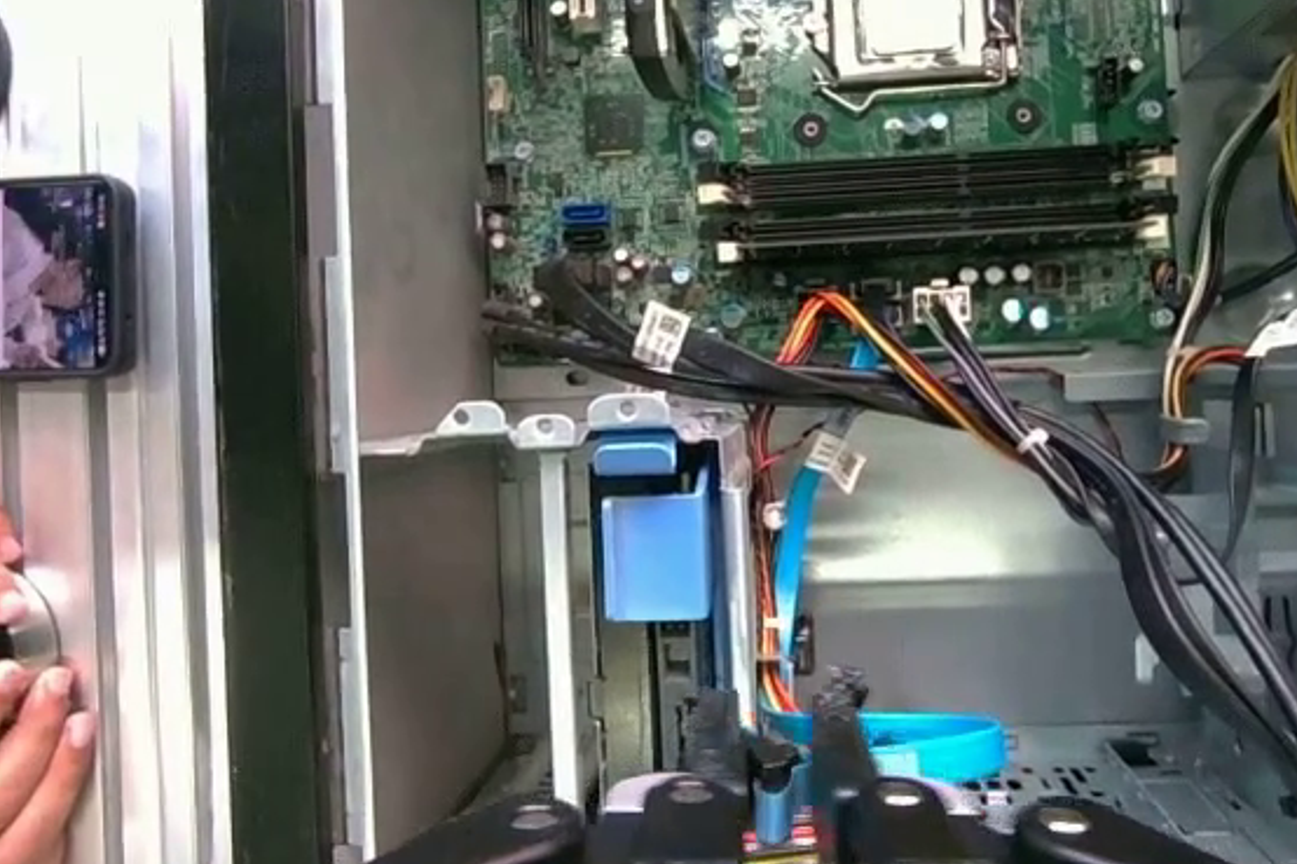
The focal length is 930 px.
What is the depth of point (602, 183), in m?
0.338
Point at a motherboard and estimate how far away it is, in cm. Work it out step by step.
Location: (820, 40)
Endpoints: (486, 74), (1165, 64)
Size in pixels = sqrt((1165 - 486)**2 + (74 - 64)**2) = 679 px
Real size ~ 24.4 cm
Distance = focal length * real size / size in pixels = 930 * 24.4 / 679 = 33.4 cm
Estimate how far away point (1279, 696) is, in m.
0.216
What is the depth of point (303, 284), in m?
0.186
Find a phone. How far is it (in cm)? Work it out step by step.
Location: (55, 237)
Endpoints: (52, 179), (52, 378)
Size in pixels = 378 - 179 = 199 px
Real size ~ 7.9 cm
Distance = focal length * real size / size in pixels = 930 * 7.9 / 199 = 36.9 cm
